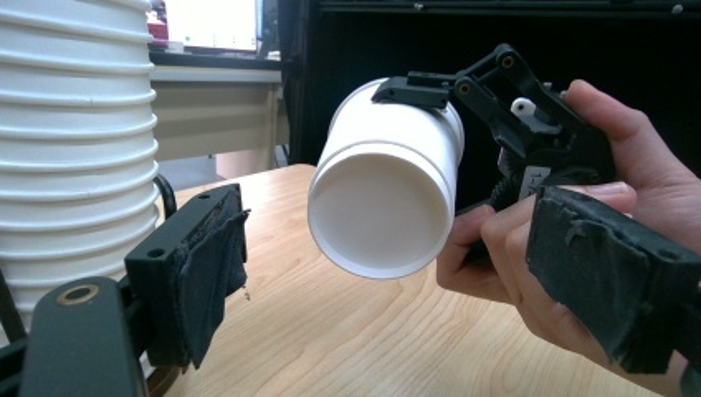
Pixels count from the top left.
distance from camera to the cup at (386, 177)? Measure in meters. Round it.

The depth is 0.14 m.

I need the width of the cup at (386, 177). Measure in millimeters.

Just about 56 mm.

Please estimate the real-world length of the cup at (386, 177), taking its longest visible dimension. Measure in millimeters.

Estimated 84 mm.

